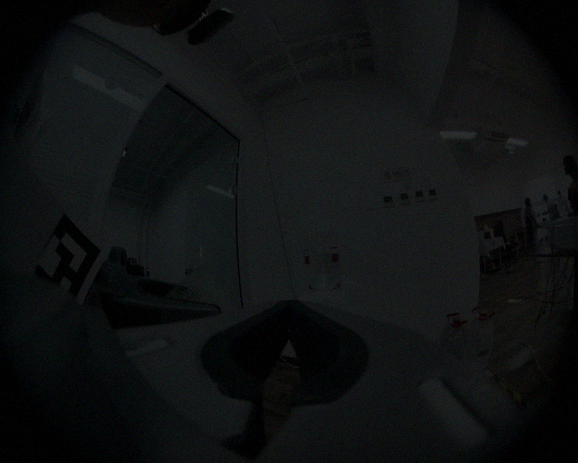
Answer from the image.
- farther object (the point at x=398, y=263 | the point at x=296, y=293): the point at x=296, y=293
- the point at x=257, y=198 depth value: 143 cm
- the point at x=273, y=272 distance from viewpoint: 128 cm
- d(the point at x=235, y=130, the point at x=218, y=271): 149 cm
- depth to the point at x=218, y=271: 119 cm
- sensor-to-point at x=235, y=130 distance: 123 cm
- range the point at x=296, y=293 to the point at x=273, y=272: 29 cm
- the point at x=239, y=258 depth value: 110 cm
